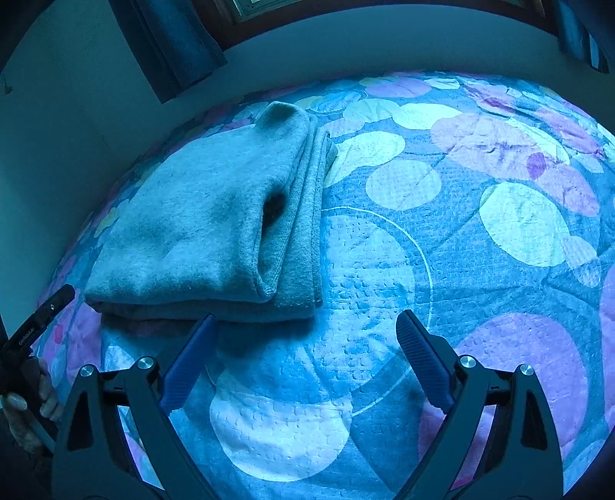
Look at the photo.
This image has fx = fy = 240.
the surface at x=272, y=315 observed depth	134 mm
depth reading for the garment at x=208, y=231	159 mm
the surface at x=301, y=197 depth value	175 mm
the surface at x=359, y=319 depth from viewpoint	131 mm
dist the garment at x=208, y=231 to the surface at x=359, y=319	118 mm
camera range to the surface at x=416, y=69	485 mm
the surface at x=445, y=104 or the surface at x=274, y=247 in front	the surface at x=274, y=247
